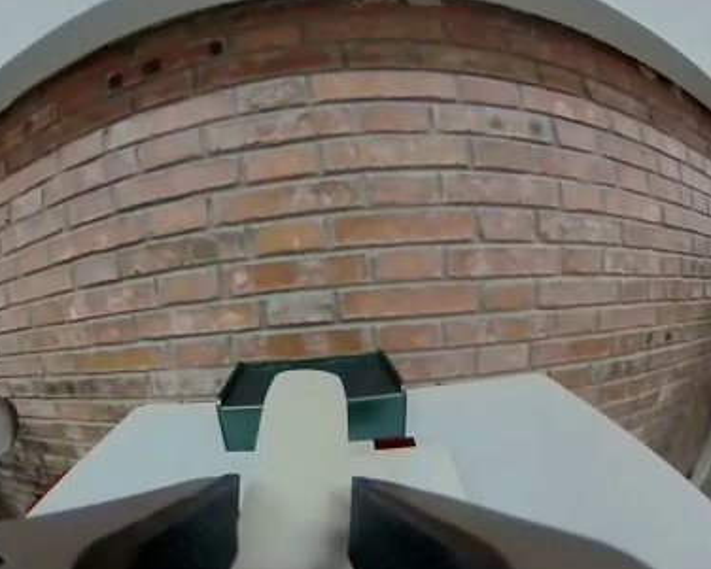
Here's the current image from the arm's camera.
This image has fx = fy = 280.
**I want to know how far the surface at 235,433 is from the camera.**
30.9cm or so.

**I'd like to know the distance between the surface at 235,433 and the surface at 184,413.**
18.1cm or so.

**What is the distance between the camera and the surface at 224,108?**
About 41.0cm from the camera.

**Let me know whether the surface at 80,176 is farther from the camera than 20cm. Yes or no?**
yes

